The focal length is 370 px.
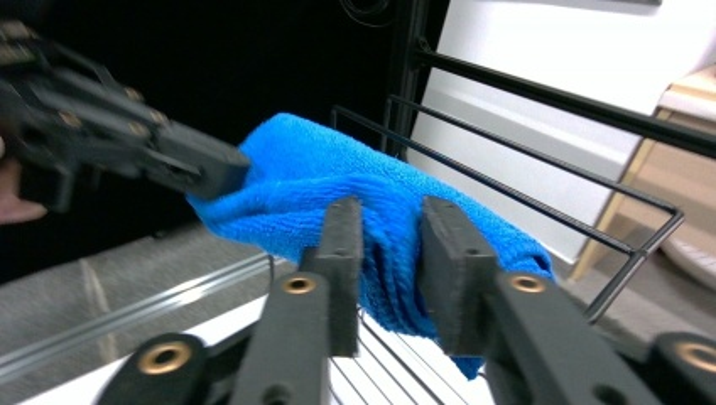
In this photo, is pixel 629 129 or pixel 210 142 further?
pixel 629 129

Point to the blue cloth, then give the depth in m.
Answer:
[338,181], 0.131 m

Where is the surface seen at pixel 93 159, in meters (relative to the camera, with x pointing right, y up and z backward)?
(-0.102, 0.017, -0.141)

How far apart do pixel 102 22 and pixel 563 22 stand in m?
1.283

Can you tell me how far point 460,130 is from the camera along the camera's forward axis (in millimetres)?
1548

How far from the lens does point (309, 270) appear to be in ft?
0.251

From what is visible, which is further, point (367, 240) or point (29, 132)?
point (29, 132)

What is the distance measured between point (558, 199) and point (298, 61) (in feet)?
3.425

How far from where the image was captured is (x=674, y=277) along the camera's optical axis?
141.4 cm

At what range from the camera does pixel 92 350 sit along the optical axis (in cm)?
107.4

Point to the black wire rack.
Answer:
[522,172]

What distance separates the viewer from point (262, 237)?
152 millimetres

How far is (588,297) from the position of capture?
130.0cm

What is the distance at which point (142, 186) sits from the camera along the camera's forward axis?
1232 mm

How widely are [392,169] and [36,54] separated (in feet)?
0.502

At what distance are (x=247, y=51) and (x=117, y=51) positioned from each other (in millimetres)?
359

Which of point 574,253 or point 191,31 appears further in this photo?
point 574,253

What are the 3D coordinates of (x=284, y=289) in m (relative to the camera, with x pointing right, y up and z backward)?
(-0.013, -0.016, -0.068)

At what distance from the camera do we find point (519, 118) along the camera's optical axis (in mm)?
1329
